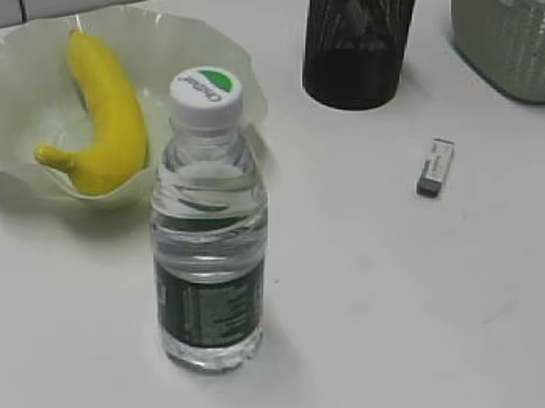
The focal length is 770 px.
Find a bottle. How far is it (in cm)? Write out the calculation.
Pixel: (210, 236)
Edge pixels: (151, 219), (267, 219)
Size in the image = 267 - 151 = 116 px
Real size ~ 5.4 cm
Depth = focal length * real size / size in the image = 770 * 5.4 / 116 = 35.8 cm
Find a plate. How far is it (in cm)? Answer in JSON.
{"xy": [13, 97], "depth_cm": 55.6}
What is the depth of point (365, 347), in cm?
44.1
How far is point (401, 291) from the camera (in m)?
0.47
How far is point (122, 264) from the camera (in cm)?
48.2
